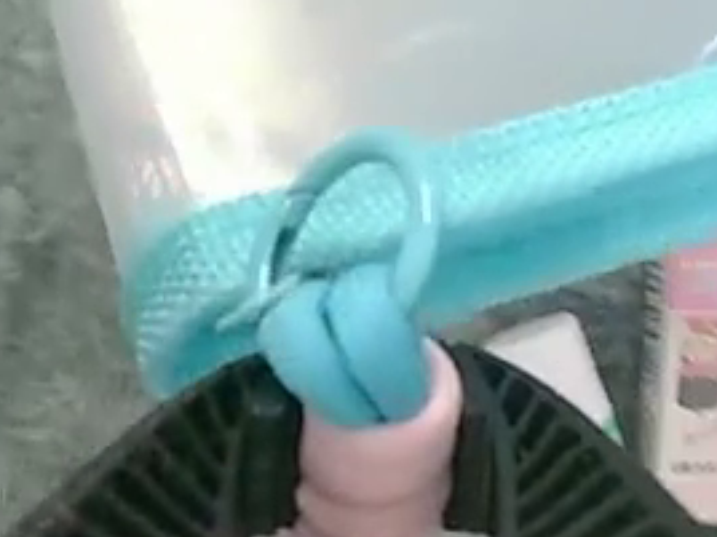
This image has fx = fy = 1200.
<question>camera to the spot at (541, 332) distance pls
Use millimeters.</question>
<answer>approx. 237 mm</answer>
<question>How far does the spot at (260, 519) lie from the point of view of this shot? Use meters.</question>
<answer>approx. 0.122 m</answer>
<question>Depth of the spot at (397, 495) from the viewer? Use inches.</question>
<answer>approx. 4.9 in</answer>
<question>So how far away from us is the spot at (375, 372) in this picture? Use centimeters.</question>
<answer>approx. 12.0 cm</answer>
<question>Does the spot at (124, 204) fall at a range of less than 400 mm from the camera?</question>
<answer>yes</answer>
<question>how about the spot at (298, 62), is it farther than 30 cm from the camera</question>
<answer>no</answer>
